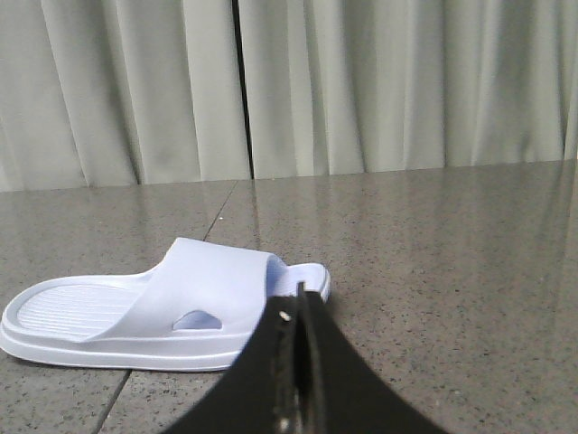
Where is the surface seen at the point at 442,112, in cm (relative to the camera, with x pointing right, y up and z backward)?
(25.0, 15.0, -71.6)

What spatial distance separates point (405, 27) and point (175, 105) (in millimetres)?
387

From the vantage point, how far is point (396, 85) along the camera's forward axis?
2.316 ft

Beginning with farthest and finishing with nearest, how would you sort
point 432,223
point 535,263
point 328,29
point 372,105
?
point 372,105, point 328,29, point 432,223, point 535,263

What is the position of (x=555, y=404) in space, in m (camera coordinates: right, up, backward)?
(0.144, -0.106, -0.239)

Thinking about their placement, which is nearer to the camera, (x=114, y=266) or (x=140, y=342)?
(x=140, y=342)

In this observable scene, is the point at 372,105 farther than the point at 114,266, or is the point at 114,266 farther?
the point at 372,105

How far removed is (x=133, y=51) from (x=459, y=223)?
555mm

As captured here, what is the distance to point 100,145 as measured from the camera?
0.761m

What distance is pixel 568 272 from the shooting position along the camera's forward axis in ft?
1.233

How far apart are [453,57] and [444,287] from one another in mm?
468

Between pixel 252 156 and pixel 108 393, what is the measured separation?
53.1 centimetres

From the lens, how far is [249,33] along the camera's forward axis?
692 millimetres

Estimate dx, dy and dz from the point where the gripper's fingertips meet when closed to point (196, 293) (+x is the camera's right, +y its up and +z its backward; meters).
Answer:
(-0.062, -0.025, -0.176)

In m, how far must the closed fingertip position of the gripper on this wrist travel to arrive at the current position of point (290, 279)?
0.232

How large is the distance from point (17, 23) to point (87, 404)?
67.6cm

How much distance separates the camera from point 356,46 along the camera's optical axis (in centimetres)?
69.5

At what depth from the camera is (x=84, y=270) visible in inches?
17.81

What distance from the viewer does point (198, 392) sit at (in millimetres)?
268

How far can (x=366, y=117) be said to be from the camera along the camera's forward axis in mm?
735

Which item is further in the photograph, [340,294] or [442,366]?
[340,294]

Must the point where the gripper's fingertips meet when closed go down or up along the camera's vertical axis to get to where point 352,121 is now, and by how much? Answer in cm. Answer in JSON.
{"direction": "up", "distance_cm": 16.9}

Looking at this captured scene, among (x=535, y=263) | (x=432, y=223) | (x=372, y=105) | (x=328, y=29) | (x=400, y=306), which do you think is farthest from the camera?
(x=372, y=105)

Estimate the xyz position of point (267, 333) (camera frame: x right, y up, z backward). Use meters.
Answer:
(-0.004, -0.026, -0.091)

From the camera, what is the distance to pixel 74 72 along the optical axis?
717 millimetres

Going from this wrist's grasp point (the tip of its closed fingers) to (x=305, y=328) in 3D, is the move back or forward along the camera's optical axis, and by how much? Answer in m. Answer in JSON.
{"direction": "back", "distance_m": 0.024}

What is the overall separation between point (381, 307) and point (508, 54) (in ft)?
1.757
